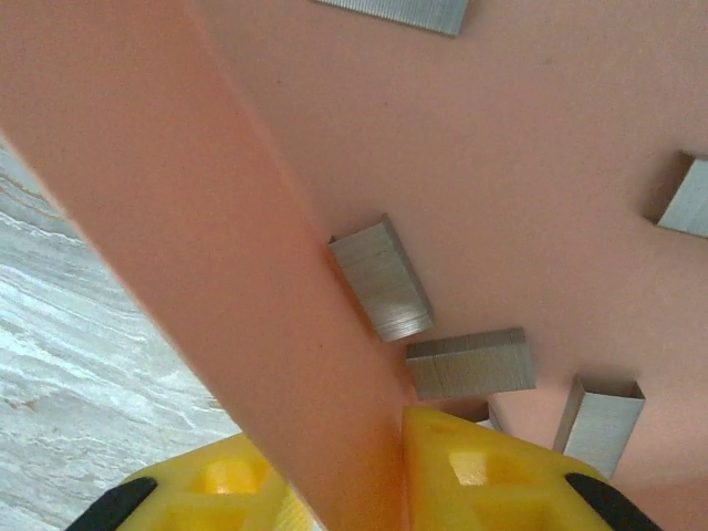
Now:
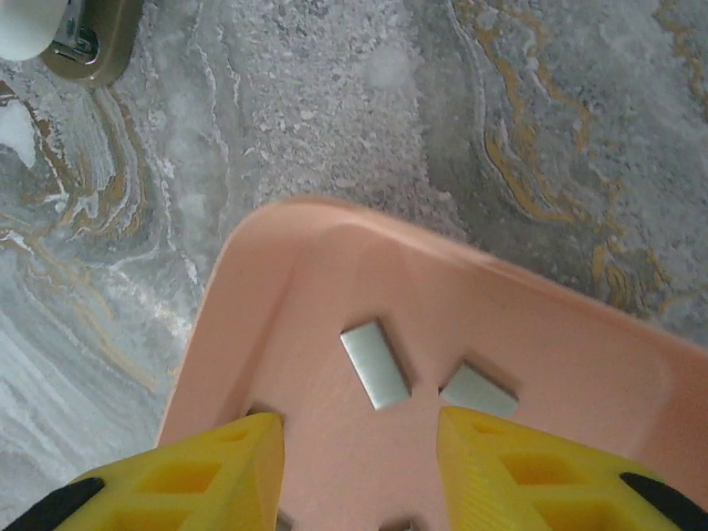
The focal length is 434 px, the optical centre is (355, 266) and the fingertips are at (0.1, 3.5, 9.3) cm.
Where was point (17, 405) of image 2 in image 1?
[16, 338]
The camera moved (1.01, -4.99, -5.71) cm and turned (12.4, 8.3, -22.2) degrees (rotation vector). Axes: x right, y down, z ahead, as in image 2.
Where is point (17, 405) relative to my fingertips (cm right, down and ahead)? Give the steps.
Match in image 1: (16, 338)
Lens distortion: small
Without the rotation = (16, 338) rotated by (-12.4, -8.3, 22.2) degrees = (-133, 280)
Shift in x = -133 − 17 = -150 px
Pixels from centre = -133 − 355 = -488 px
Depth = (focal length × move right − pixels from centre × move ahead) / shift = (434 × 1.01 − (-488) × (-5.71)) / (-150) = (438.34 − 2786.48) / (-150) = -2348.14 / (-150) = 15.7 cm
Right of the camera ≈ -12.4 cm
Down from the camera ≈ 5.1 cm
Offset = (right, down, depth) − fingertips = (-12.4, 5.1, 15.7) − (0.1, 3.5, 9.3) = (-12.5, 1.6, 6.4) cm
Between the fingers? no
